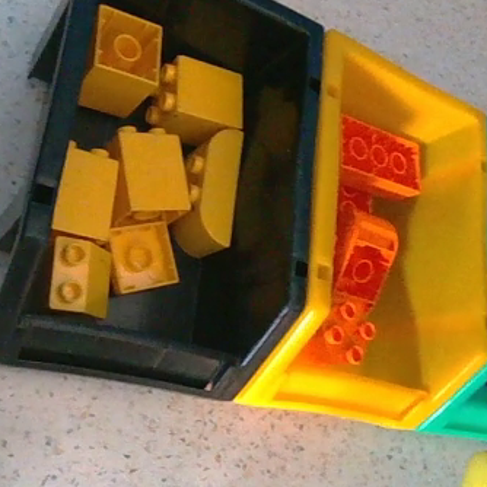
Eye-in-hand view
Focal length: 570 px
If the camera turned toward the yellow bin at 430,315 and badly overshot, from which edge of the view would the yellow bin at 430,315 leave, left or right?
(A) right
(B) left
(B)
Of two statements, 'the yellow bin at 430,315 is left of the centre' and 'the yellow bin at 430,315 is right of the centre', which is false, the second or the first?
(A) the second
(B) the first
(B)
